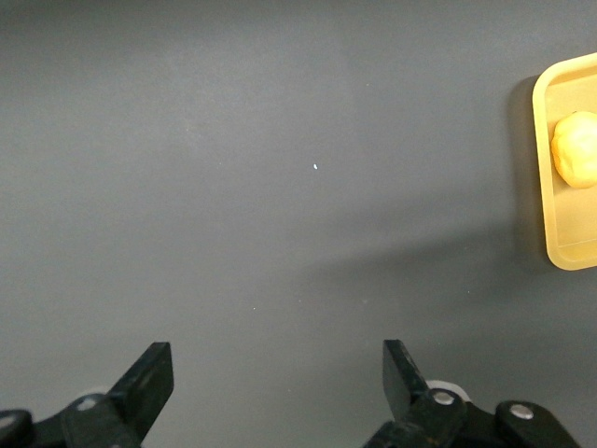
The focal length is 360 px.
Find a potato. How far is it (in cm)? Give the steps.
Location: (576, 150)
Edges: (573, 113), (573, 187)
Size in pixels = 187 - 113 = 74 px
Real size ~ 8.8 cm
Depth = focal length * real size / size in pixels = 360 * 8.8 / 74 = 42.8 cm
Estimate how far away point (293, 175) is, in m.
0.481
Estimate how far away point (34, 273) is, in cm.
51.9
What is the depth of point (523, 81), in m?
0.449
